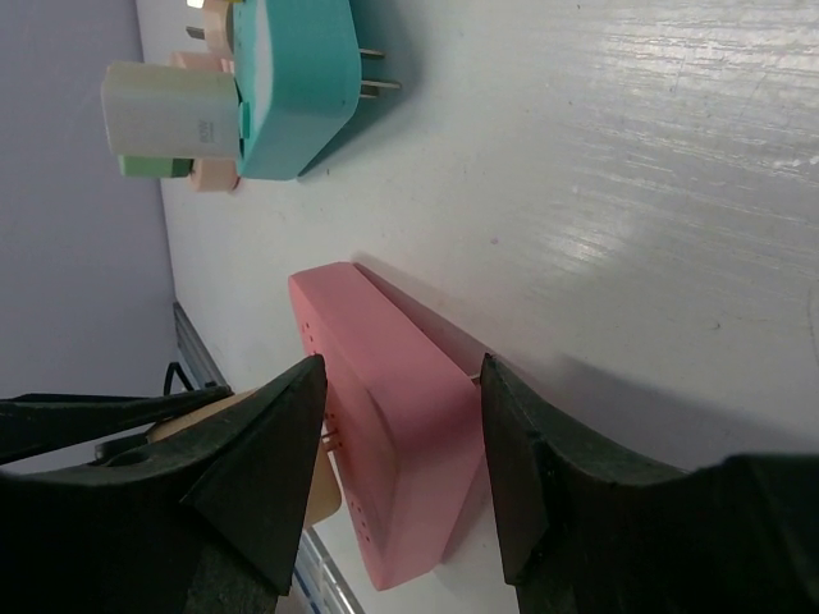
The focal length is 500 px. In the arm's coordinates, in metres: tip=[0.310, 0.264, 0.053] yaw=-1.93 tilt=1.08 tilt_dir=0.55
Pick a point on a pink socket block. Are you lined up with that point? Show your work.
Pink socket block: at (402, 406)
Where the gripper would land if lowered straight down: (505, 339)
Gap right in the image ≈ -0.002 m
Gap up in the image ≈ -0.015 m
Image right, in the arm's axes = (cos(yaw), sin(yaw)) = (cos(-1.93), sin(-1.93)) = (-0.352, -0.936)
Image up, in the arm's axes = (-sin(yaw), cos(yaw)) = (0.936, -0.352)
Move = gap right · image right + gap up · image up = -0.002 · (-0.352, -0.936) + (-0.015) · (0.936, -0.352) = (-0.013, 0.007) m
New position = tip + move = (0.310, 0.264) + (-0.013, 0.007) = (0.297, 0.271) m
Length of the move = √((-0.013)² + 0.007²) = 0.015 m
Lined up (within 0.02 m)? 0.015 < 0.02, so yes
